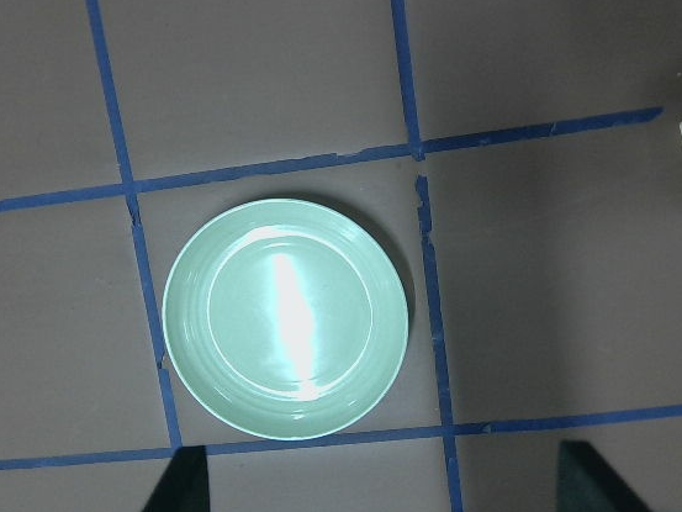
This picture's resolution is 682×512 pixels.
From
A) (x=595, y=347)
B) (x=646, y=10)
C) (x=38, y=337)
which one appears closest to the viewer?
(x=646, y=10)

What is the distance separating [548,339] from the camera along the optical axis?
0.47 meters

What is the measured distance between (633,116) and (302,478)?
40.6 cm

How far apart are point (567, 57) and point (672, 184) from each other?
0.419 feet

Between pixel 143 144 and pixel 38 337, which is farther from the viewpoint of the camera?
pixel 38 337

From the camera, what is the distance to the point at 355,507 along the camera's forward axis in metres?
0.51

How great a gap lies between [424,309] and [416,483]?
6.18 inches

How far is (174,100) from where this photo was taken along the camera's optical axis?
46.4 centimetres

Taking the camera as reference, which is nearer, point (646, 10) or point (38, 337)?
point (646, 10)

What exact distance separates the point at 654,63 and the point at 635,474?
33.4cm

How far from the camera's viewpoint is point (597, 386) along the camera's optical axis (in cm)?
47.5

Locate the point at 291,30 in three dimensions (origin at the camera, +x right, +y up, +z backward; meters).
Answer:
(-0.039, 0.178, -0.447)

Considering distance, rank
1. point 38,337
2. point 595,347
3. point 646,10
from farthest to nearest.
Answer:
point 38,337
point 595,347
point 646,10

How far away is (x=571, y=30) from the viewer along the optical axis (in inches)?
16.88

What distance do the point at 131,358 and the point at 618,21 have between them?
482 mm

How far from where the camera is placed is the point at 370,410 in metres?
0.50

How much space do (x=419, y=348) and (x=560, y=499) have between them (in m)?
0.33

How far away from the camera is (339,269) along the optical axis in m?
0.47

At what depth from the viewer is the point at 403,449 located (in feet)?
1.64

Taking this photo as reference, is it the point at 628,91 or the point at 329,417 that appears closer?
the point at 628,91

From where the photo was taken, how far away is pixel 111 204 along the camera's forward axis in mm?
484

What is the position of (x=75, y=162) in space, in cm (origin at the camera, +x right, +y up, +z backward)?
(-22.5, 8.0, -48.1)

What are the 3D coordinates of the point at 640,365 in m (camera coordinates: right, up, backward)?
(0.245, -0.090, -0.469)
